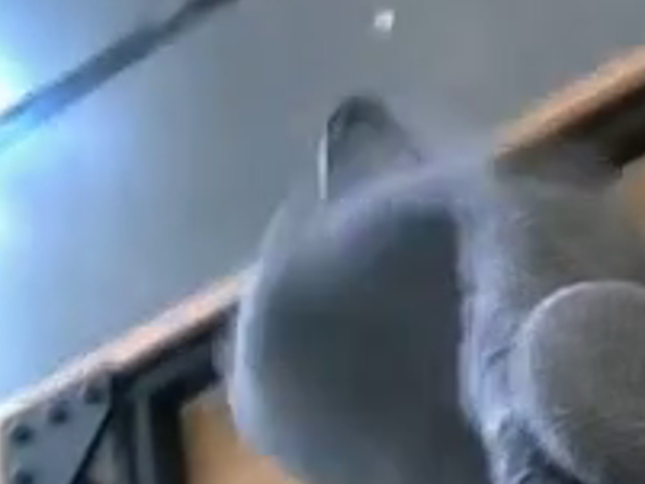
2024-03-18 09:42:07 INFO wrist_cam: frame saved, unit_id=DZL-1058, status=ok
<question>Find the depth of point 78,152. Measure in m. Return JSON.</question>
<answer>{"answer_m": 2.15}</answer>
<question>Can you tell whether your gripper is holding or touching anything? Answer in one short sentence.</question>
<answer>No, I can't make out my gripper's fingers clearly enough to tell whether they are holding or touching anything.</answer>
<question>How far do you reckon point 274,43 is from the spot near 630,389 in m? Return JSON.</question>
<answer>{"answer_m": 1.91}</answer>
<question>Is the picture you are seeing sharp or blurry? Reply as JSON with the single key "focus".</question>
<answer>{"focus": "blurry"}</answer>
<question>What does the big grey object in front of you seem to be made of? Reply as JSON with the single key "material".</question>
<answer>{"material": "fabric"}</answer>
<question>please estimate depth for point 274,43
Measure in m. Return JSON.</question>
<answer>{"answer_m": 1.94}</answer>
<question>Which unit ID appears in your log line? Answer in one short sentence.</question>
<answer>The unit ID in the log line is DZL-1058.</answer>
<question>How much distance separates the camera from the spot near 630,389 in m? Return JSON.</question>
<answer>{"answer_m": 0.07}</answer>
